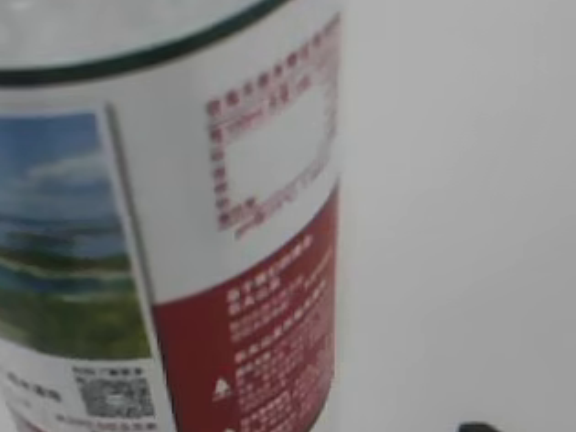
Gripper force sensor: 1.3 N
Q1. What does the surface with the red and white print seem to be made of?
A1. It looks like a smooth printed label, probably paper or plastic film.

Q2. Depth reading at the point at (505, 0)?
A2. It's roughly 30.9 cm from the lens.

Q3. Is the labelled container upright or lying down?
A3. Roughly upright, slightly tilted in view

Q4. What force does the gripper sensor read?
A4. 1.3 N

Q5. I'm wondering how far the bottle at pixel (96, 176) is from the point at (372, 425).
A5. Just about 11.9 cm.

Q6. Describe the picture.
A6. A blurry close-up shows a cylindrical container with a red and white printed label, a landscape picture and a QR code, against a plain pale background.

